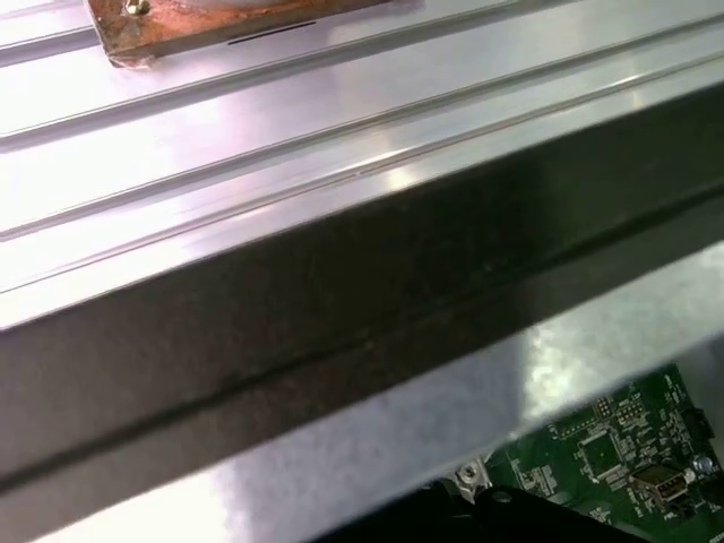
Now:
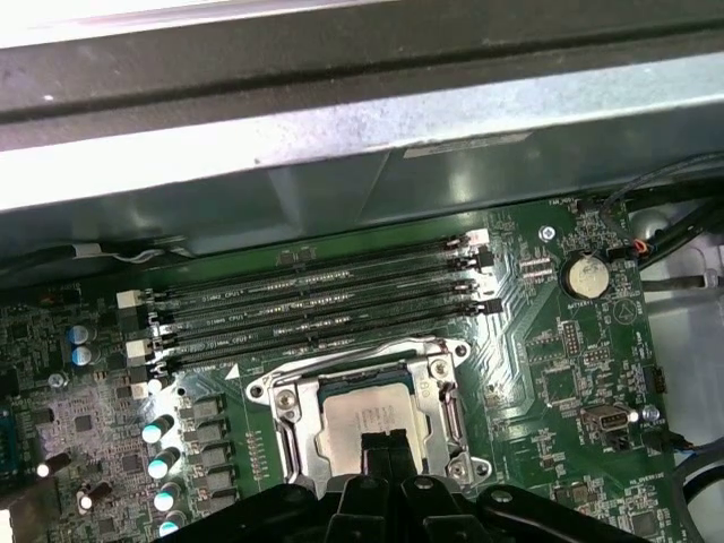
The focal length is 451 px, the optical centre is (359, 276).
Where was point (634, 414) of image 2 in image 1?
[689, 473]
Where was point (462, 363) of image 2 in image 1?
[491, 459]
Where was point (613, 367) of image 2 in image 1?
[651, 420]
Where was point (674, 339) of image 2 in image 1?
[699, 370]
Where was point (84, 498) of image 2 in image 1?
out of view
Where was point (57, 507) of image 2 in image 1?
out of view
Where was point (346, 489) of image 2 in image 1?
on the gripper
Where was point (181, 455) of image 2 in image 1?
out of view
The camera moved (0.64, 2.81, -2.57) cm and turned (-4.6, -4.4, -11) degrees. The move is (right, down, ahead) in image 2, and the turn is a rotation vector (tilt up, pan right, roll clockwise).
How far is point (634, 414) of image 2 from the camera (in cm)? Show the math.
Match in image 1: (689, 473)
Lens distortion: small
With the camera's turn undone = (689, 473) rotated by (4.6, 4.4, 11) degrees = (689, 504)
Parallax in y = 504 - 414 = 90 px
Pixels from centre = 504 - 276 = 228 px
Depth = (focal length · move down - pixels from centre · move ahead) / parallax = (451 · 2.81 - 228 · (-2.57)) / 90 = (1267.31 - (-585.96)) / 90 = 1853.27 / 90 = 20.6 cm
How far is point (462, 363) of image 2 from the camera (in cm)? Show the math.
Match in image 1: (491, 459)
Lens distortion: small
With the camera's turn undone = (491, 459) rotated by (4.6, 4.4, 11) degrees = (491, 446)
Parallax in y = 446 - 363 = 83 px
Pixels from centre = 446 - 276 = 170 px
Depth = (focal length · move down - pixels from centre · move ahead) / parallax = (451 · 2.81 - 170 · (-2.57)) / 83 = (1267.31 - (-436.9)) / 83 = 1704.21 / 83 = 20.5 cm
